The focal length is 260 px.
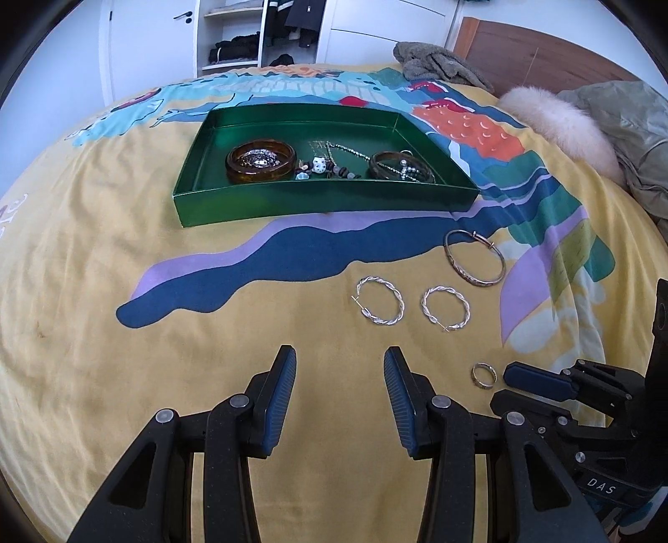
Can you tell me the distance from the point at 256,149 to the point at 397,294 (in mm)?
216

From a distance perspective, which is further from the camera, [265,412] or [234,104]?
[234,104]

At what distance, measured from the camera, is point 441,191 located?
23.2 cm

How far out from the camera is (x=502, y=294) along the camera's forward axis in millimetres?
198

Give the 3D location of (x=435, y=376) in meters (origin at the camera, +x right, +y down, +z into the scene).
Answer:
(0.061, 0.059, 0.149)

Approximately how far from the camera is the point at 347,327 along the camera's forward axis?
0.162 meters

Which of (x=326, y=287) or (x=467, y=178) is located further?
(x=467, y=178)

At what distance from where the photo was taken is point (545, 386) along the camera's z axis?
4.77 inches

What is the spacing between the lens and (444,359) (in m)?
0.157

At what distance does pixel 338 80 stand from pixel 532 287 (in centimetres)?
71.4

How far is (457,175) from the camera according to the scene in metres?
0.270

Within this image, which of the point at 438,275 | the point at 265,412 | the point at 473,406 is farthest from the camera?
the point at 438,275

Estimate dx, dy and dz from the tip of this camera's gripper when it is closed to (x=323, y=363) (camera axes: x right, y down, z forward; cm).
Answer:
(-0.9, 1.2, 1.6)

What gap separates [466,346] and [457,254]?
0.096 metres

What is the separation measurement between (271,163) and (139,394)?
0.782 feet

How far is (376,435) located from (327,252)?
131mm

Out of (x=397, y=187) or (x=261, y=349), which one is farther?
(x=397, y=187)

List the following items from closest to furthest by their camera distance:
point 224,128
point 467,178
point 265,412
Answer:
point 265,412 → point 467,178 → point 224,128

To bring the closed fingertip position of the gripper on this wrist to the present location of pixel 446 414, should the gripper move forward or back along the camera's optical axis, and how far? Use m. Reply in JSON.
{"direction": "back", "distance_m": 0.061}

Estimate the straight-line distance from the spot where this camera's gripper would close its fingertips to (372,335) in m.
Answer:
0.038

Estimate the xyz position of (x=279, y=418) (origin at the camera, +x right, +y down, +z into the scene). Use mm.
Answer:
(-21, 47, 80)

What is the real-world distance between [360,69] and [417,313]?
3.704ft

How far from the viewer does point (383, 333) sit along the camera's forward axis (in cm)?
16.4

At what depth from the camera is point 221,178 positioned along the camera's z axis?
22.8 centimetres

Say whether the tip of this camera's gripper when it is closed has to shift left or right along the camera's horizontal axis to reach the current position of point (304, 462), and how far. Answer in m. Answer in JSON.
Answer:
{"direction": "left", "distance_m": 0.018}

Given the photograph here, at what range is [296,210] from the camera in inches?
8.21

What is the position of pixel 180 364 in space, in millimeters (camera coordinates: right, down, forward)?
(-97, 49, 130)
